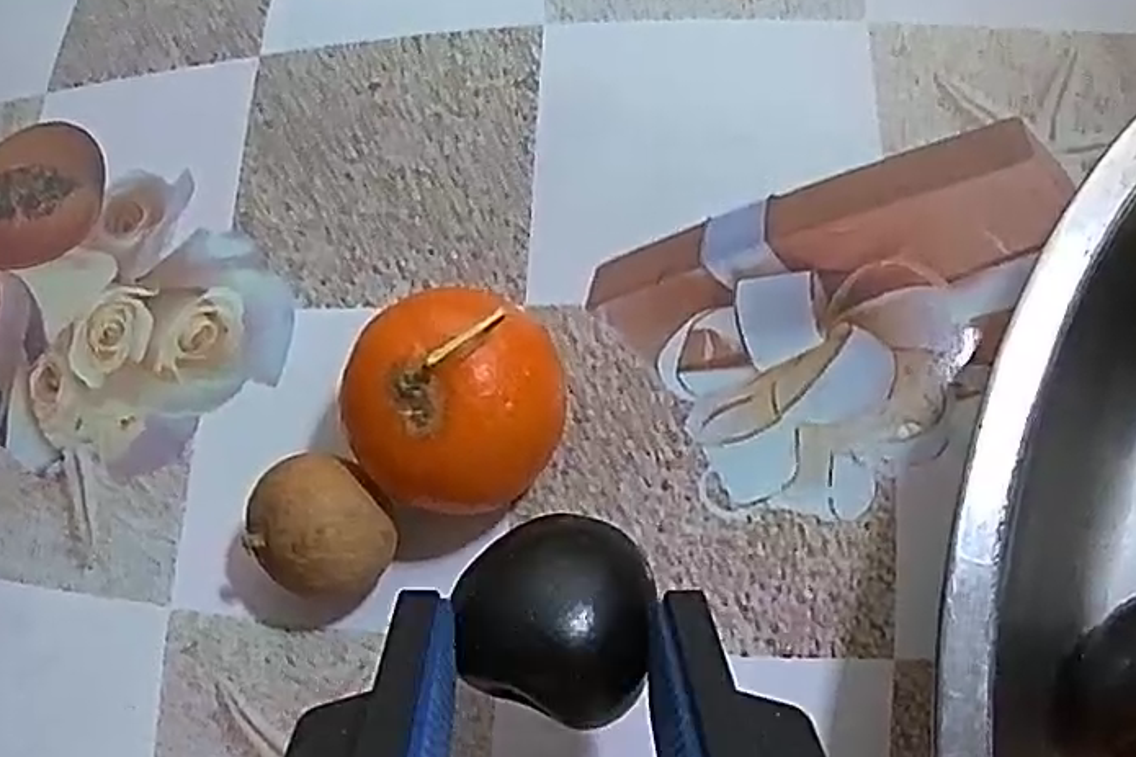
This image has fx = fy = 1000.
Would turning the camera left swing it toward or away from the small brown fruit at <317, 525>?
Toward.
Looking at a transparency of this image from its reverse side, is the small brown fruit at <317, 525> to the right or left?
Right.
